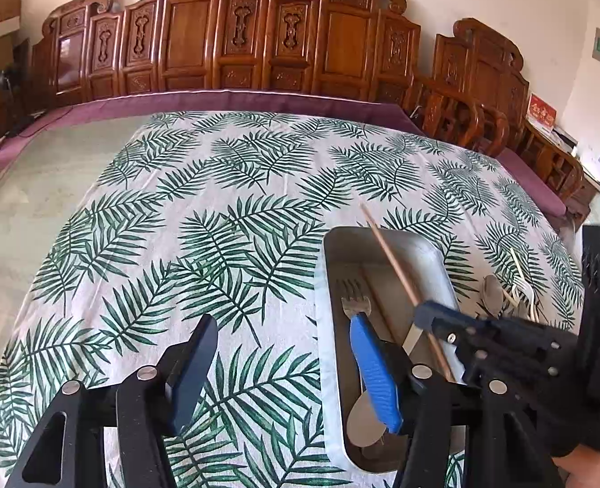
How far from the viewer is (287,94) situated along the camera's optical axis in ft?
3.357

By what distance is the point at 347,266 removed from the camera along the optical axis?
288 millimetres

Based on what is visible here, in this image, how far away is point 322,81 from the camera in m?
1.066

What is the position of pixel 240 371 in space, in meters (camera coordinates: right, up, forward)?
(-0.047, -0.103, 0.202)

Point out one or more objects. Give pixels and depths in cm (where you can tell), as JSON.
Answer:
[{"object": "spoon bowl", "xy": [364, 422], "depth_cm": 15.8}, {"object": "metal fork", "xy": [355, 298], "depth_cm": 25.6}, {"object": "leaf-print cloth", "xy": [196, 213], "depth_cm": 32.0}, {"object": "tray", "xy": [333, 258]}]

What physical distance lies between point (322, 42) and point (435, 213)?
3.322ft

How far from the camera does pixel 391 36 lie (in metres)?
0.944

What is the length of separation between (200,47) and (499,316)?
134.8 cm

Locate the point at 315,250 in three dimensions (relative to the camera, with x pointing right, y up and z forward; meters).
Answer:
(0.017, -0.007, 0.305)

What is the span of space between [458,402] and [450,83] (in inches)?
58.68

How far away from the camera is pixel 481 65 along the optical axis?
0.982 meters

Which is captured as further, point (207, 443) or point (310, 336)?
point (310, 336)

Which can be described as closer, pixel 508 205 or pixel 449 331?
pixel 449 331

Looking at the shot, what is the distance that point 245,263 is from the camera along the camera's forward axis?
0.279 m

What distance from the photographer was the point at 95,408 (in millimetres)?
56

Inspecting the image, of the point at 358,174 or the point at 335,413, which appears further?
the point at 358,174

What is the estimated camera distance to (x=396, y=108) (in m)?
1.096

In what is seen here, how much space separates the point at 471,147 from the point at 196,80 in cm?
112.9
